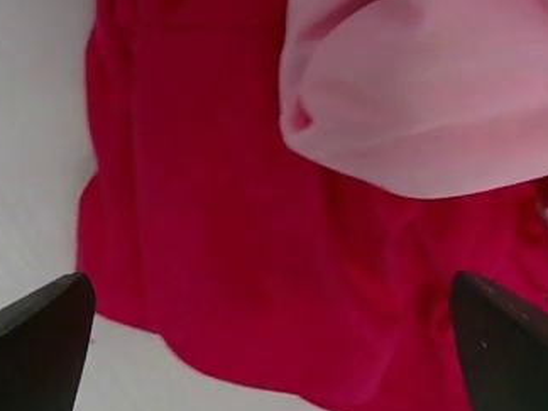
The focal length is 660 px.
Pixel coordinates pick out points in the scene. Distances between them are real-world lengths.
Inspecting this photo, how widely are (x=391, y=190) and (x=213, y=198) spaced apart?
2.53 inches

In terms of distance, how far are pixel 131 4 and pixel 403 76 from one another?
9.6 cm

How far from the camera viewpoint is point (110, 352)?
0.947 feet

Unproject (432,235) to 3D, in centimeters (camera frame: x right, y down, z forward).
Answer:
(5.4, 1.1, 22.7)

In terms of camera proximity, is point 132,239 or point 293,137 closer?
point 293,137

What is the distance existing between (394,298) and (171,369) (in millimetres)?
109

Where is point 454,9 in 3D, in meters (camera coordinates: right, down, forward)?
(0.040, -0.043, 0.145)

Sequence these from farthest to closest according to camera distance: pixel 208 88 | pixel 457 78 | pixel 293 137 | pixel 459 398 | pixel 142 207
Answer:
pixel 459 398 → pixel 142 207 → pixel 208 88 → pixel 293 137 → pixel 457 78

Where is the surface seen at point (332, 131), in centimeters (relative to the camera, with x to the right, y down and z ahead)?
(1.5, -2.0, 17.5)

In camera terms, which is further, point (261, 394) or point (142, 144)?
point (261, 394)

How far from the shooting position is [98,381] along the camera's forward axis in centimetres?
29.3

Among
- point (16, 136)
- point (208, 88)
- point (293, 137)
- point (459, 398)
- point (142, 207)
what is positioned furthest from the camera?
point (459, 398)

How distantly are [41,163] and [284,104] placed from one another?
0.411 ft

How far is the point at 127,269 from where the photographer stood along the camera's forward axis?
0.813ft

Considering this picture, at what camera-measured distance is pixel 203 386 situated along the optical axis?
0.295 metres

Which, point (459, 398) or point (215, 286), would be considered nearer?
point (215, 286)

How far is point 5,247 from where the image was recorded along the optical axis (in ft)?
0.893

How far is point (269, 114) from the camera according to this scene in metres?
0.203

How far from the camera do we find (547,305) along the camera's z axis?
0.254 meters

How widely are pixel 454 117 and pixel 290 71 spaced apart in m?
0.046

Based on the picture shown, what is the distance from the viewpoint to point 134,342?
0.287 m

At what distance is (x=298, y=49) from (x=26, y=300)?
0.098 m

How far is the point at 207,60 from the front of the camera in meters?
0.199
